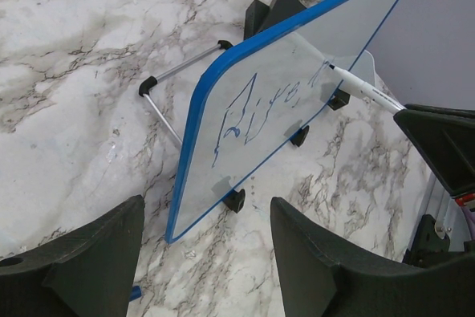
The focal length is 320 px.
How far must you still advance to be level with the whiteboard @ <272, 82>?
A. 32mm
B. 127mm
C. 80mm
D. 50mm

C

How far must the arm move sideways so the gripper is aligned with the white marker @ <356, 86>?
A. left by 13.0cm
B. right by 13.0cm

B

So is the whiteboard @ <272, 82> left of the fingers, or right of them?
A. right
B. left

A

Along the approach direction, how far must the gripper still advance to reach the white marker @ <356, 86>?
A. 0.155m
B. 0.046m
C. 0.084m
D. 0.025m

A

